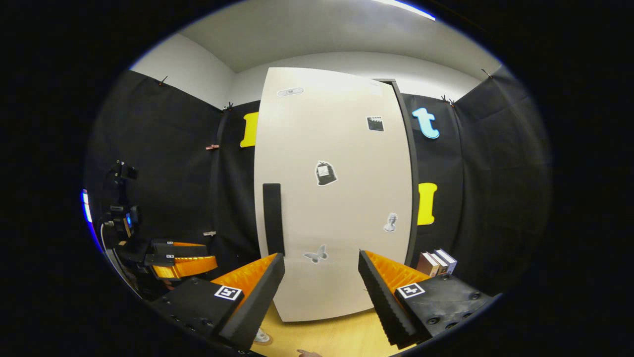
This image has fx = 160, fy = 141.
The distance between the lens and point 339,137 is 325 mm.
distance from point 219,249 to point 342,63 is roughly 1962 mm
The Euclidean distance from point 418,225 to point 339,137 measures 853 mm.
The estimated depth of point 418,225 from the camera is 809 mm.
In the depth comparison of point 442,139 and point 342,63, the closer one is point 442,139.
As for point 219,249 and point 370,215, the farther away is point 219,249.
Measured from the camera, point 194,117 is 796 mm away.
